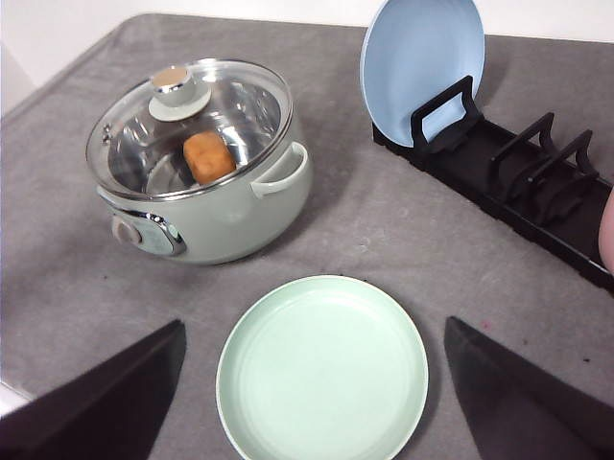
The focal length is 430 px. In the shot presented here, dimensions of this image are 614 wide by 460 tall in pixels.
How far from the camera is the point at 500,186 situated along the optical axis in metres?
0.51

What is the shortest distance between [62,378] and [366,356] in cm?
33.3

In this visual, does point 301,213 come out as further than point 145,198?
Yes

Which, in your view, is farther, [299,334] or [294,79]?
[294,79]

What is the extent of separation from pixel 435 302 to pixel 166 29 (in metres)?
0.86

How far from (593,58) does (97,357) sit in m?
0.80

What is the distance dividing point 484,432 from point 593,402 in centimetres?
2.9

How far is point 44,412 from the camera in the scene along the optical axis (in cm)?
7.7

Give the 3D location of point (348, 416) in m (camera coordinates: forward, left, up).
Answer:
(0.399, -0.030, -0.172)

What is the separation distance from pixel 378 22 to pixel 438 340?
0.36m

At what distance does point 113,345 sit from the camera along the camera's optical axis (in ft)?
1.61

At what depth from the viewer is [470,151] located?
1.887ft

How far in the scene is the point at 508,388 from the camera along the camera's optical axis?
0.09 m

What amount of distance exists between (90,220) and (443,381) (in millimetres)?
514

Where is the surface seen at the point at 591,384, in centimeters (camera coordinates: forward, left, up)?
(38.9, -24.6, -14.0)

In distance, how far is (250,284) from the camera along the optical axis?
51.2 cm

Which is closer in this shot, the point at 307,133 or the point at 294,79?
the point at 307,133

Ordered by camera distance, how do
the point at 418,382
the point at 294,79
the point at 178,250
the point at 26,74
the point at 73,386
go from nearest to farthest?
the point at 73,386 < the point at 418,382 < the point at 178,250 < the point at 294,79 < the point at 26,74

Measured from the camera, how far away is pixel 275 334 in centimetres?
45.6

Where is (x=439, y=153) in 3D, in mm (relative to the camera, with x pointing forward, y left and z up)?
(575, -164, 100)

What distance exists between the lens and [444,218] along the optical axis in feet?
1.72

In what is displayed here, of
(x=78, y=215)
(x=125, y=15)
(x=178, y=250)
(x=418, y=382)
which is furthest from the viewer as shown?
(x=125, y=15)

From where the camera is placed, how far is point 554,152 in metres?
0.53
